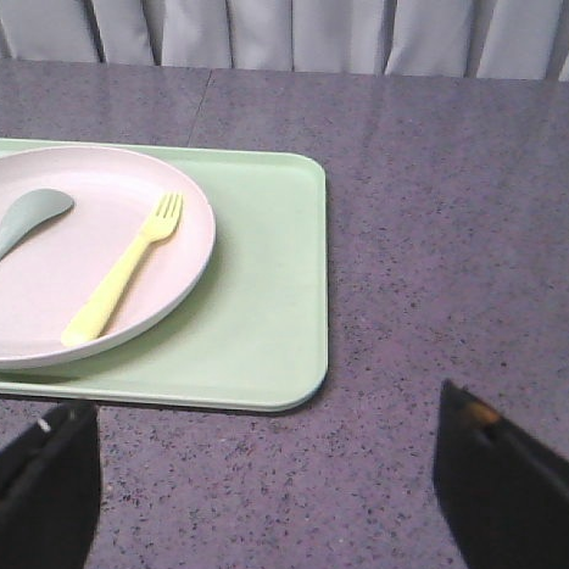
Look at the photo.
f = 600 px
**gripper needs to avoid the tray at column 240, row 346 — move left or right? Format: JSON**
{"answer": "right"}

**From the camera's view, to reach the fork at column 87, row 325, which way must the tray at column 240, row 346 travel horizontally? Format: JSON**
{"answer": "left"}

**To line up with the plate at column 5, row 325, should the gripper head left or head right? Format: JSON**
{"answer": "left"}

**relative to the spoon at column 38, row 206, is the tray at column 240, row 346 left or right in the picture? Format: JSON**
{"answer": "right"}

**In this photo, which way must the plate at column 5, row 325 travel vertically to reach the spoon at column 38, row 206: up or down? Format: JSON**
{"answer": "up"}

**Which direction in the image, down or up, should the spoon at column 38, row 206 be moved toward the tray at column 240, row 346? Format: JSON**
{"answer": "down"}

